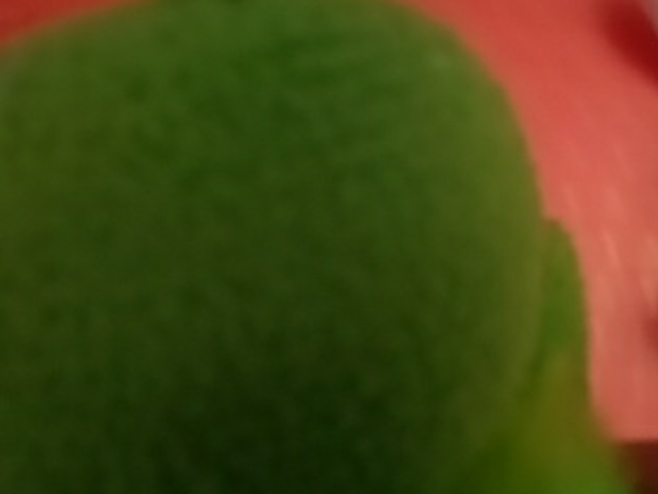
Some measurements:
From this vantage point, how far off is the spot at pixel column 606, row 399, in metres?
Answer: approximately 0.123 m
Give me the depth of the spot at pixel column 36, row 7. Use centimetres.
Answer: approximately 12.9 cm
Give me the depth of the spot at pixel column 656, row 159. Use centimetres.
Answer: approximately 12.0 cm
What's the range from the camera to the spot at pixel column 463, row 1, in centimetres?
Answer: approximately 12.2 cm
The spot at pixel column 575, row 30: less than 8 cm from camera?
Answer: nope
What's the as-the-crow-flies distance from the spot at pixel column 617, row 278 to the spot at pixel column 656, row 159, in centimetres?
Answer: approximately 2.2 cm
